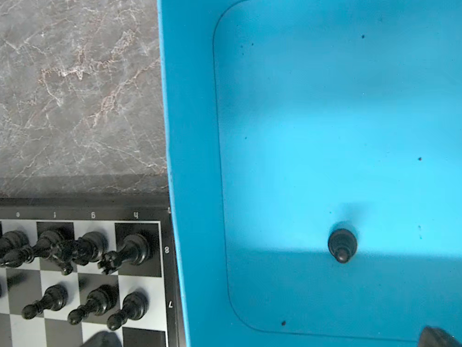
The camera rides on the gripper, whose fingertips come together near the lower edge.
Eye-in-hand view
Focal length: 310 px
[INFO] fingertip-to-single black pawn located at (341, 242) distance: 8.0 centimeters
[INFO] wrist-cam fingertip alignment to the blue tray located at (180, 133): 3.9 centimeters to the left / 3.6 centimeters up
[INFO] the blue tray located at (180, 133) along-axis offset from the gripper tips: 7.4 centimeters
